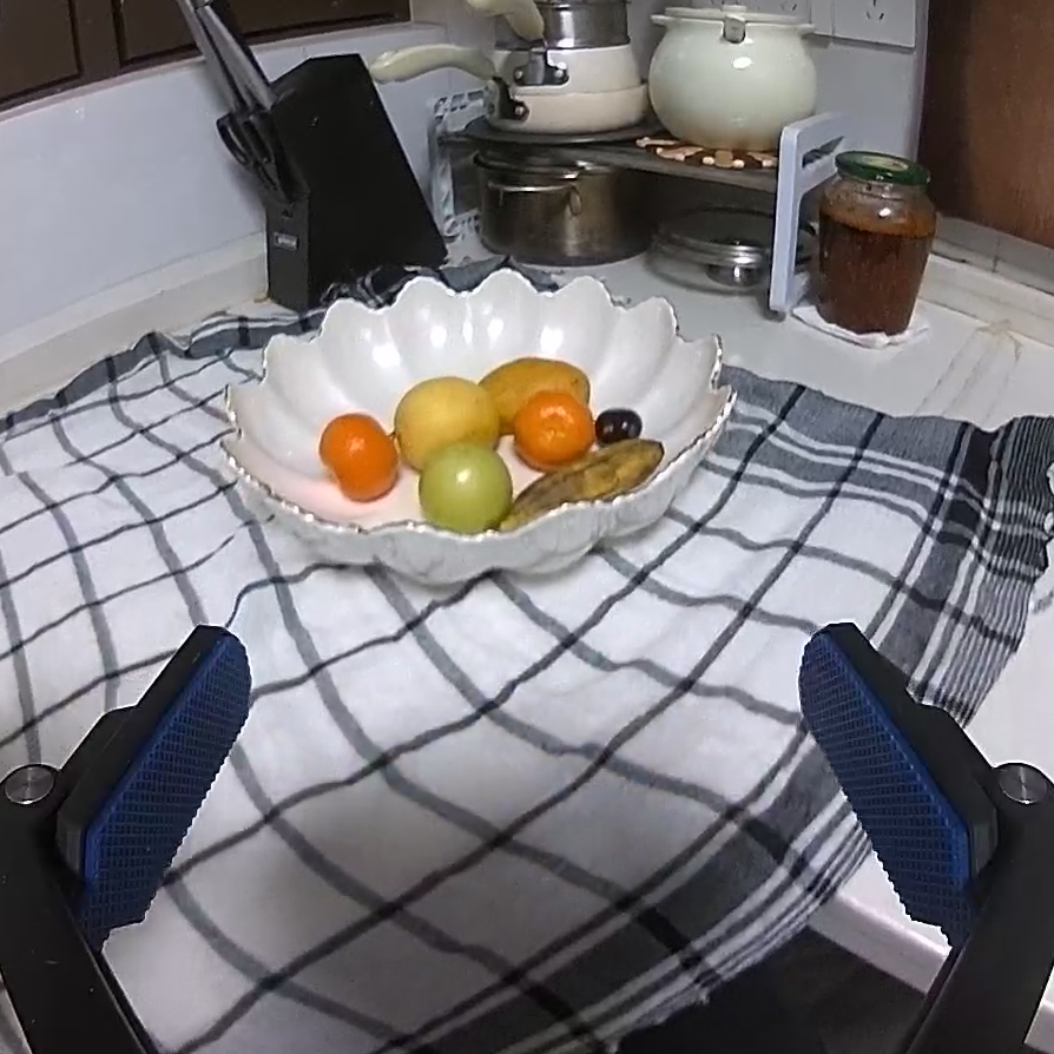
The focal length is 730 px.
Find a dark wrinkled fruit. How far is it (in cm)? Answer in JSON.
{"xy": [620, 425], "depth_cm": 42.1}
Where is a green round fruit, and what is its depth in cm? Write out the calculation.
Position in the image: (463, 478)
Edges: (419, 487), (512, 487)
Size in pixels = 512 - 419 = 93 px
Actual size: about 4.7 cm
Depth = focal length * actual size / size in pixels = 730 * 4.7 / 93 = 36.9 cm
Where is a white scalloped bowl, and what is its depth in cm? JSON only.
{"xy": [366, 355], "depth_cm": 49.6}
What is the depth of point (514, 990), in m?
0.209
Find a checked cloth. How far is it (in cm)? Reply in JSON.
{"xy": [502, 818], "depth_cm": 25.0}
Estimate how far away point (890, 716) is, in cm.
8.2
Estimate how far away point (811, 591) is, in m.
0.338
